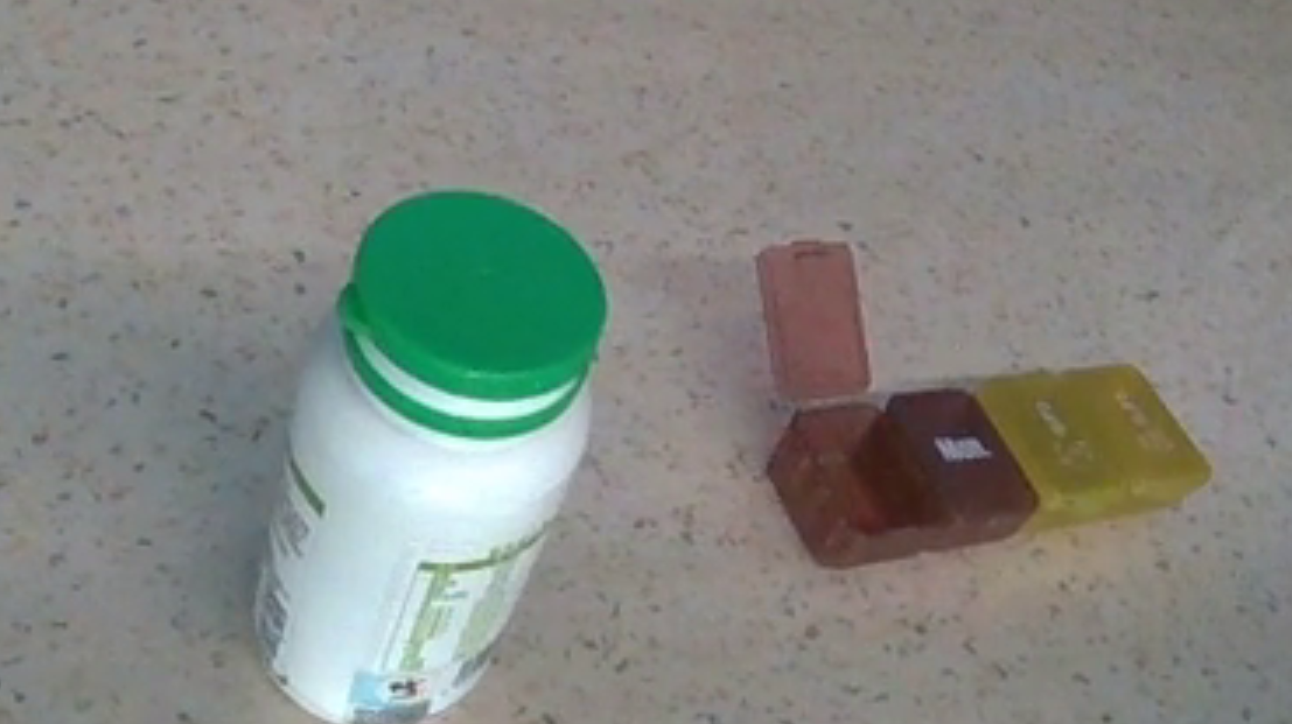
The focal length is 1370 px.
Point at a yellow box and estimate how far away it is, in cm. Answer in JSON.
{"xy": [1097, 445], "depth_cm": 35.0}
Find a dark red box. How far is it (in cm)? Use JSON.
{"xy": [898, 480], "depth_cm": 32.7}
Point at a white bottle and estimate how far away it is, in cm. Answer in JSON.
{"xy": [442, 515], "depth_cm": 21.5}
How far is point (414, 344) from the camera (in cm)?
19.8
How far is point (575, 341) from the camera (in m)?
0.208
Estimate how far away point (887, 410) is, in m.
0.340
